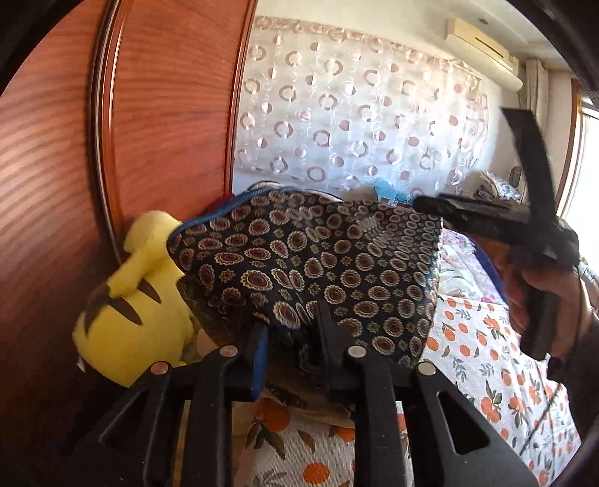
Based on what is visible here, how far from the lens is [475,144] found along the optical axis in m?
1.367

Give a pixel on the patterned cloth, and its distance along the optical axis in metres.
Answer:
(318, 262), 0.158 metres

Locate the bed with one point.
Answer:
(498, 378)

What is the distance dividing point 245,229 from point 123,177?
44.4 centimetres

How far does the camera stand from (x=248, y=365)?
73 mm

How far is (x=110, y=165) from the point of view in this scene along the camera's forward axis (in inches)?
13.13

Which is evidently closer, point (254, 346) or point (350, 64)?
point (254, 346)

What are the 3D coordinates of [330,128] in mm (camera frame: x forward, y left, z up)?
(1600, -282, 965)

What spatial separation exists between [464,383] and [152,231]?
491 millimetres

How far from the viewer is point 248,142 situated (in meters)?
1.751

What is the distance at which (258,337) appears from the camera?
0.296ft

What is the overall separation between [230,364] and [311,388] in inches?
2.70

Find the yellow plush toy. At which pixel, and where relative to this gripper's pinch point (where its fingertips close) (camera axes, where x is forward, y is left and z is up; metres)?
[127, 310], offset (0.143, 0.248, -0.052)

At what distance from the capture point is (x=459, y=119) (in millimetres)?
1305

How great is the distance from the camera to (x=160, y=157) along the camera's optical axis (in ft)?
1.629

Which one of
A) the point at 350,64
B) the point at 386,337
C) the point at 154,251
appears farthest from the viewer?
the point at 350,64

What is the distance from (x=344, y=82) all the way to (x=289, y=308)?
73.40 inches

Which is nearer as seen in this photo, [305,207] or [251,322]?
[251,322]

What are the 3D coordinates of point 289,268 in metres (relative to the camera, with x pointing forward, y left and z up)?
(0.139, 0.002, -0.009)

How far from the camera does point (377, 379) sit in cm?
6.0
